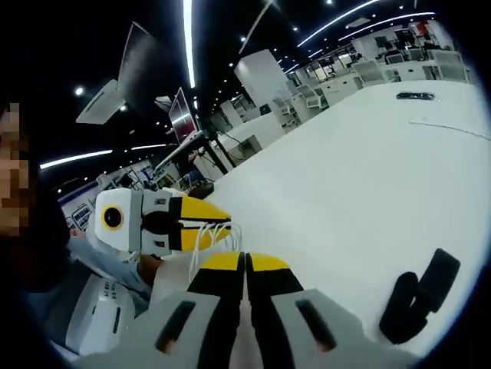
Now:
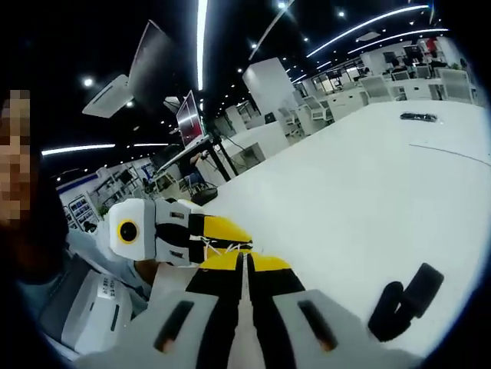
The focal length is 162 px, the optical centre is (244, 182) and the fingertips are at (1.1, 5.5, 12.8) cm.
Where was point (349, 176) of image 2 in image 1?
[347, 158]
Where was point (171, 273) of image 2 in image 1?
[168, 272]
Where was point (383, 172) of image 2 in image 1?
[382, 152]
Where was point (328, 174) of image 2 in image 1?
[325, 158]
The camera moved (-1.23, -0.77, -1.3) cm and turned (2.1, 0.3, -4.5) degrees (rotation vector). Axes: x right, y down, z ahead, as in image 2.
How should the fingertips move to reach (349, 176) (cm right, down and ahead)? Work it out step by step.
Same point in image 1: (347, 158)
Lens distortion: too large to triangulate
Estimated depth ≈ 25.4 cm
Right of the camera ≈ 19.3 cm
Down from the camera ≈ -1.2 cm
Offset = (right, down, depth) - fingertips = (19.3, -1.2, 25.4) - (1.1, 5.5, 12.8) = (18.2, -6.7, 12.6) cm
Between the fingers? no
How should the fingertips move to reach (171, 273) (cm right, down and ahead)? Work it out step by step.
Same point in image 1: (168, 272)
Lens distortion: too large to triangulate
Estimated depth ≈ 23.7 cm
Right of the camera ≈ -13.2 cm
Down from the camera ≈ 16.2 cm
Offset = (right, down, depth) - fingertips = (-13.2, 16.2, 23.7) - (1.1, 5.5, 12.8) = (-14.3, 10.7, 10.9) cm
Between the fingers? no
